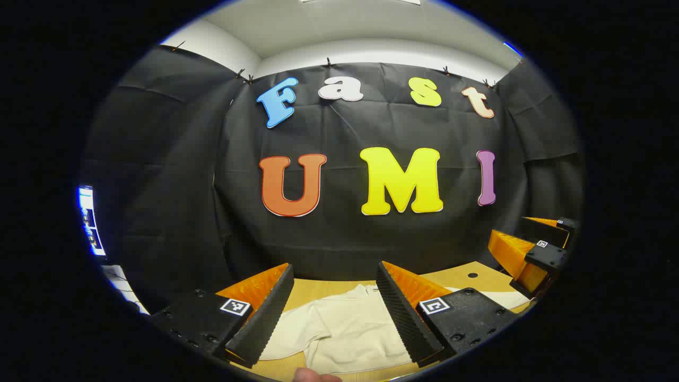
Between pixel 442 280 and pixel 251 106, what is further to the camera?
pixel 251 106

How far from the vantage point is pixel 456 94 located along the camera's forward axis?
2.159ft

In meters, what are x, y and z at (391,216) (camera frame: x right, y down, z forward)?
(0.209, 0.093, 0.643)

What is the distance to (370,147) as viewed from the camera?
2.192ft

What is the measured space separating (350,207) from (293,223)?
0.808 ft

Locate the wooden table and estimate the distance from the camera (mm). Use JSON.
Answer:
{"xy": [318, 288], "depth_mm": 561}

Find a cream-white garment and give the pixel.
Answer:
[345,331]

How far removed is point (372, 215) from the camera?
650mm

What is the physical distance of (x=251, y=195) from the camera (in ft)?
2.247

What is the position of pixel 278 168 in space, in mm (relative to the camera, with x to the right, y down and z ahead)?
(-259, -130, 691)

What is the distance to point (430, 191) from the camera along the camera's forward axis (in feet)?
2.055

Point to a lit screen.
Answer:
[87, 220]

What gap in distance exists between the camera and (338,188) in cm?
67.0

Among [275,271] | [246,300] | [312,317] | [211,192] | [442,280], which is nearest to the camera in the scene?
[246,300]

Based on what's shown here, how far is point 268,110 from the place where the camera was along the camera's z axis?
2.321ft

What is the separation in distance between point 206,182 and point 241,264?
48.5 cm

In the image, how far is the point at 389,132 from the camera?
0.672m

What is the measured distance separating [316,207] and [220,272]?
627 mm

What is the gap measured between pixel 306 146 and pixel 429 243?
70.9 cm
